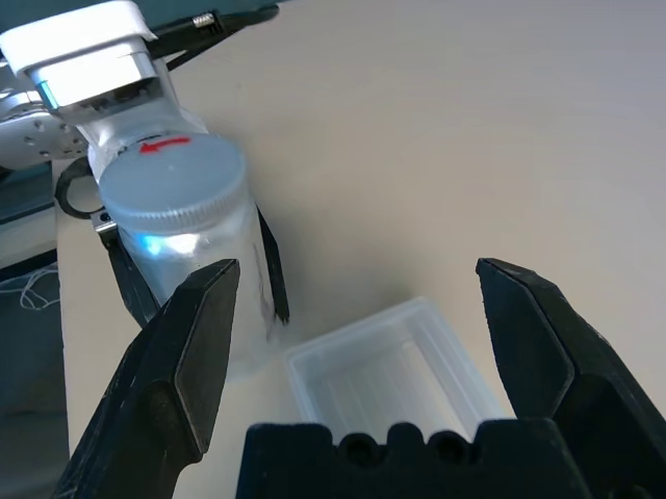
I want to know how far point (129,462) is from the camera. 2.7 inches.
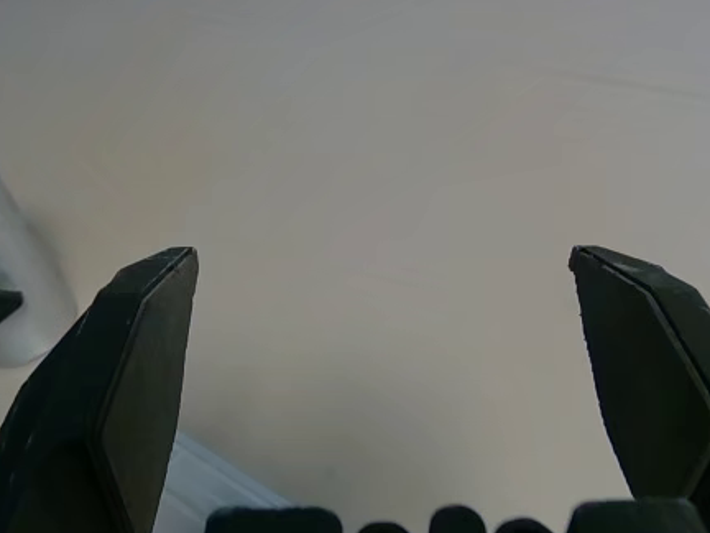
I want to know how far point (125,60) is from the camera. 21.9 inches.
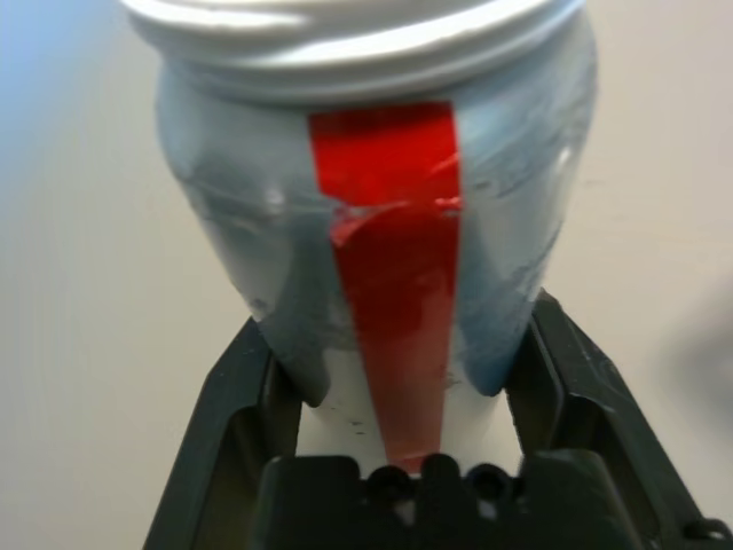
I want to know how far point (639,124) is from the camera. 7.3 inches.
